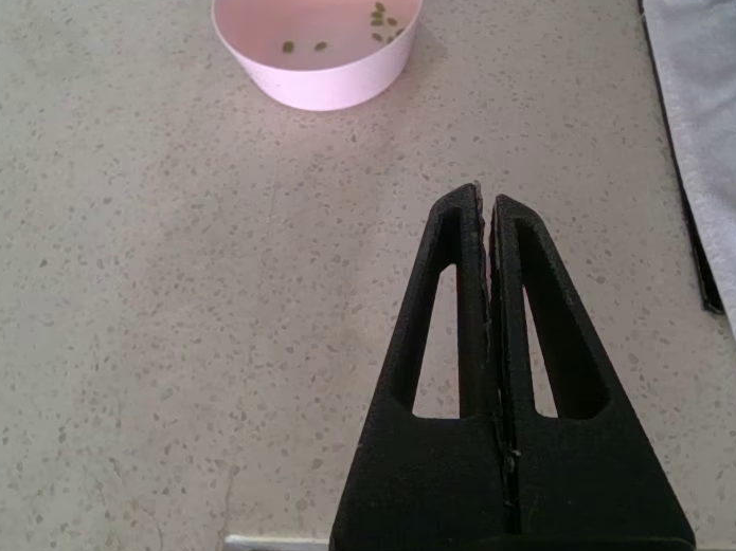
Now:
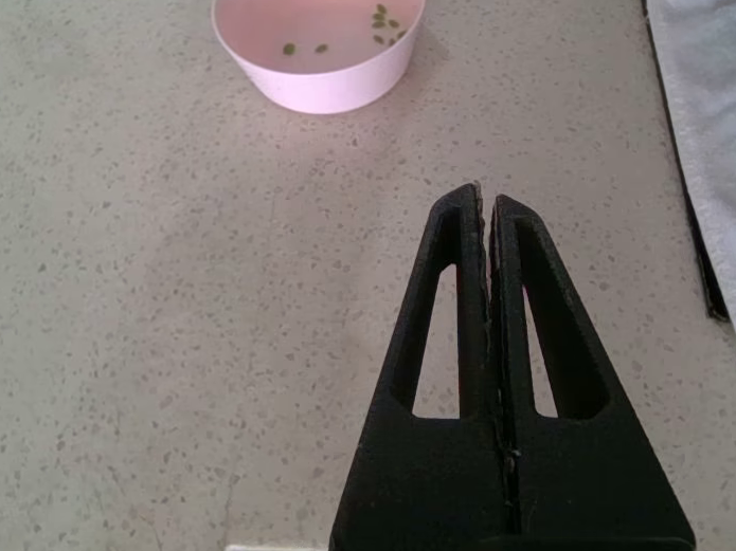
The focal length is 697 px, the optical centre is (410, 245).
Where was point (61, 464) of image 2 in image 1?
[63, 456]
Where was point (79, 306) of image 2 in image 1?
[81, 300]
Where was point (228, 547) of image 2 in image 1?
[228, 537]
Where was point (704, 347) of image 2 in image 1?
[700, 339]
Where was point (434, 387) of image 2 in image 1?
[433, 379]
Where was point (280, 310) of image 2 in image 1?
[279, 304]
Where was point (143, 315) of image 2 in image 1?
[144, 309]
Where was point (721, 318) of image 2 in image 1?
[716, 311]
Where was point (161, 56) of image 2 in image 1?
[161, 54]
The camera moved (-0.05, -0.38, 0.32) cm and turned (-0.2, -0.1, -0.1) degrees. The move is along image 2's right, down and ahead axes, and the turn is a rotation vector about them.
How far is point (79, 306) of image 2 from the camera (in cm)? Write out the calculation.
Match in image 1: (81, 300)
Lens distortion: small
Corrected for the turn = (81, 300) rotated by (0.2, 0.1, 0.1) degrees = (82, 297)
Parallax in y = 297 - 306 = -9 px, too small to triangulate
Depth: about 32.5 cm
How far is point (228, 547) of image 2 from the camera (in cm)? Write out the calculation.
Match in image 1: (228, 537)
Lens distortion: small
Corrected for the turn = (228, 537) rotated by (0.2, 0.1, 0.1) degrees = (229, 534)
Parallax in y = 534 - 547 = -13 px
Pixels from centre = 534 - 245 = 289 px
Depth = (focal length * move down - pixels from centre * move ahead) / parallax = (697 * (-0.38) - 289 * 0.32) / (-13) = (-264.86 - 92.48) / (-13) = -357.34 / (-13) = 27.5 cm
